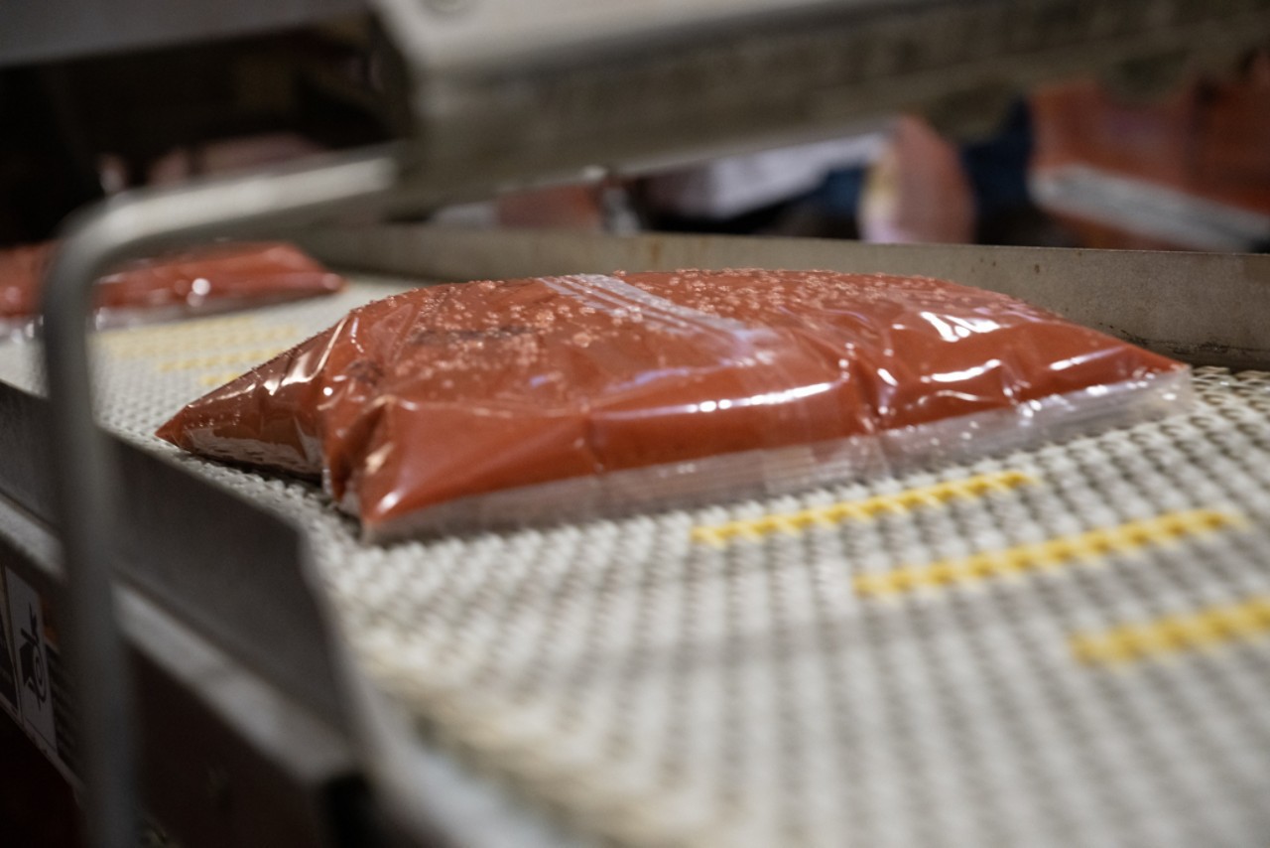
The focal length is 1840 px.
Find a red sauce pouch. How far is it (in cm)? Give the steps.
Position in the image: (661, 393)
Endpoints: (166, 423), (1179, 362)
Span in the image = sqrt((1179 - 166)**2 + (423 - 362)**2) = 1015 px
Actual span ~ 31.0 cm
Depth = focal length * actual span / span in the image = 1840 * 31.0 / 1015 = 56.2 cm
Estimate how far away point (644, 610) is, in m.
0.472
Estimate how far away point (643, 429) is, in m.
0.537
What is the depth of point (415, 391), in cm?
54.1
